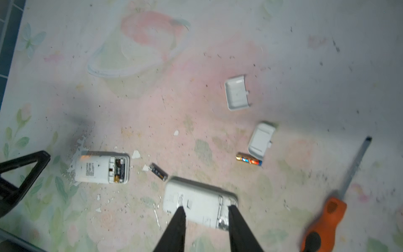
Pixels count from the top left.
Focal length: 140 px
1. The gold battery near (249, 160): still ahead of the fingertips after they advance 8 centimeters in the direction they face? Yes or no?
yes
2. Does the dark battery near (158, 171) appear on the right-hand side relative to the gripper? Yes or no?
no
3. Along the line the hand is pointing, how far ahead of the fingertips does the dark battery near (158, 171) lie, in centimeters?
15.7 centimeters
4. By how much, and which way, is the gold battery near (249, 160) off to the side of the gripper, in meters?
right by 0.079 meters
